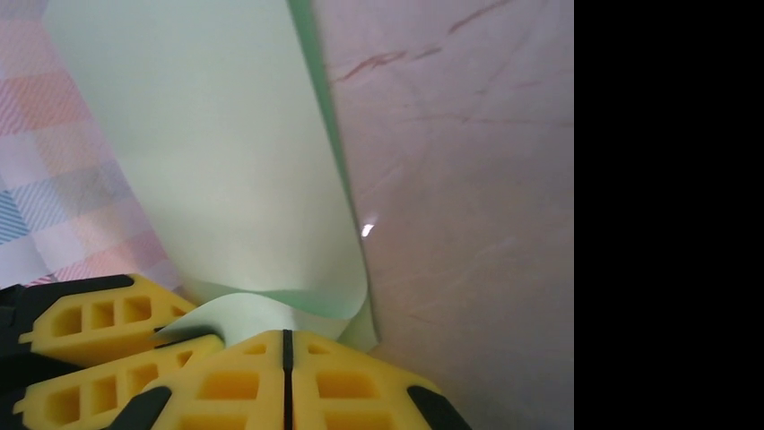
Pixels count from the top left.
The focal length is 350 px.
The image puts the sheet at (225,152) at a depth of 0.091 m.
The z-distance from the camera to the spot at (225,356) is 0.075 m.
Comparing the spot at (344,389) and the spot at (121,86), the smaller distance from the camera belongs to the spot at (344,389).
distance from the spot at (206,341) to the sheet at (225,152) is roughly 0.071 m
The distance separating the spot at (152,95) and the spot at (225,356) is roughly 0.075 m.
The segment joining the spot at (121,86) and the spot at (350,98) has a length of 0.086 m.
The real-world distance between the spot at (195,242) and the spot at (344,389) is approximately 0.074 m.
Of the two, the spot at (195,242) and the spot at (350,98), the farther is the spot at (195,242).
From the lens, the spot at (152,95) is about 0.102 m away.
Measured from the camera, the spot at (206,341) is 0.125 m away.
